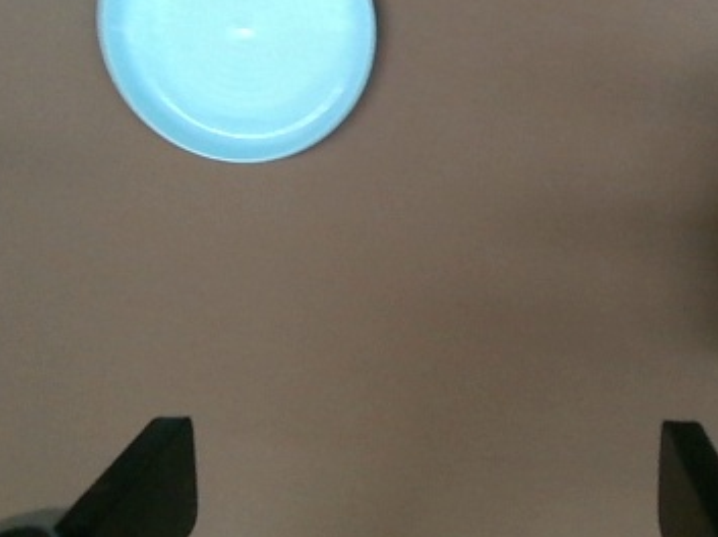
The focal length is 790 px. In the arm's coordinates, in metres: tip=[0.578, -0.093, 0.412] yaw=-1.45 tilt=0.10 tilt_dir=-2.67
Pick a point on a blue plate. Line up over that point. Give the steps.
Blue plate: pixel (238, 23)
Where the gripper would land: (443, 151)
Gap right in the picture ≈ -0.140 m
Gap up in the picture ≈ 0.094 m
Picture right, in the arm's axes = (cos(yaw), sin(yaw)) = (cos(-1.45), sin(-1.45)) = (0.121, -0.993)
Picture up, in the arm's axes = (-sin(yaw), cos(yaw)) = (0.993, 0.121)
Move = gap right × picture right + gap up × picture up = -0.140 × (0.121, -0.993) + 0.094 × (0.993, 0.121) = (0.076, 0.150) m
New position = tip + move = (0.578, -0.093) + (0.076, 0.150) = (0.654, 0.057) m
Length of the move = √(0.076² + 0.150²) = 0.168 m
Lined up before moving (within 0.02 m)? 0.168 ≥ 0.02, so no
